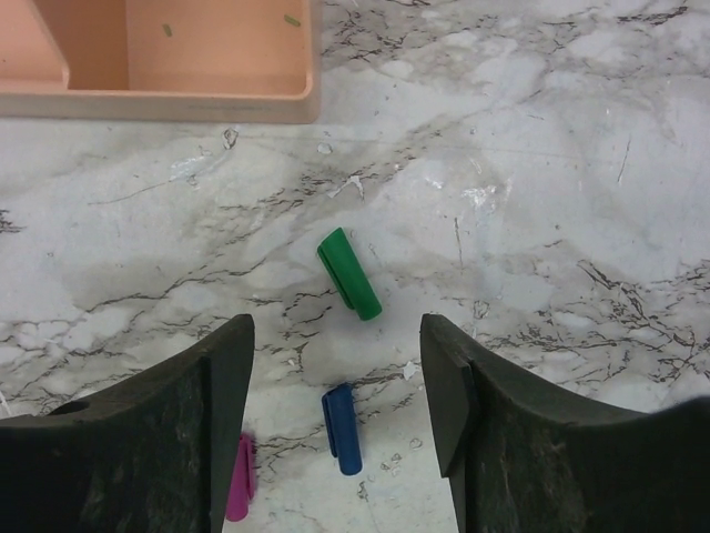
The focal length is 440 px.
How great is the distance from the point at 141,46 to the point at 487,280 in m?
0.181

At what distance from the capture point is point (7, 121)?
186mm

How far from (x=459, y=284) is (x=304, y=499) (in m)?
0.129

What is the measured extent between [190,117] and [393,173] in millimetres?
88

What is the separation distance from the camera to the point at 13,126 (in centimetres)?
18.6

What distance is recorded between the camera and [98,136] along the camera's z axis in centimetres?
18.8

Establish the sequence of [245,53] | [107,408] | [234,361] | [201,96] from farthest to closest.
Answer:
[245,53] > [201,96] > [234,361] > [107,408]

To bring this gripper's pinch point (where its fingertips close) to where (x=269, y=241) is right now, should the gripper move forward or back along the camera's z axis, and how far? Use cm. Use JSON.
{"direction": "forward", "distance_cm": 4.7}

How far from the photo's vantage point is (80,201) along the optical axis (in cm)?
19.1

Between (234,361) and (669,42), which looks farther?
(669,42)

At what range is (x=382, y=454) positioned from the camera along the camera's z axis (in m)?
0.211

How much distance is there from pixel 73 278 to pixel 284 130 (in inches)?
4.58

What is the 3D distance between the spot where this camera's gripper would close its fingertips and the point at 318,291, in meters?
0.052

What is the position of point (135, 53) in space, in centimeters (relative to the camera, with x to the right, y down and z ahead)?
(-9.3, -9.0, 18.1)

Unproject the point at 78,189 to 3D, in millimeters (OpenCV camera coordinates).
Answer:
(-123, -35, 191)

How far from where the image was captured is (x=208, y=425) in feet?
0.325

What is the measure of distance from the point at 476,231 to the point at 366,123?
6.9cm

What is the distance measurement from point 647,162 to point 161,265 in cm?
22.6

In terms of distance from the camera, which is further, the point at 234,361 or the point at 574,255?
the point at 574,255

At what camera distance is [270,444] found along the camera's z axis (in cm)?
20.9

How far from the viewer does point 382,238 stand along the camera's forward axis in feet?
0.649

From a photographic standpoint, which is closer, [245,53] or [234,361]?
[234,361]

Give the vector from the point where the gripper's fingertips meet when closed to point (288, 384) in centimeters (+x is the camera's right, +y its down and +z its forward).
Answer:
(-2.5, 3.6, 5.6)

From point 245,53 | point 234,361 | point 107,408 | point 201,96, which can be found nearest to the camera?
point 107,408

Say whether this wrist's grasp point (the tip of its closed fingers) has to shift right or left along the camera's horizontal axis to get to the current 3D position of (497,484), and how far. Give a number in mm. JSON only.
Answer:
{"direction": "right", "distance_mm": 30}

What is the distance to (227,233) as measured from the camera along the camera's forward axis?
0.195m

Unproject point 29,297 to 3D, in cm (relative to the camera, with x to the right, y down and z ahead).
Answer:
(-14.9, 1.3, 19.6)
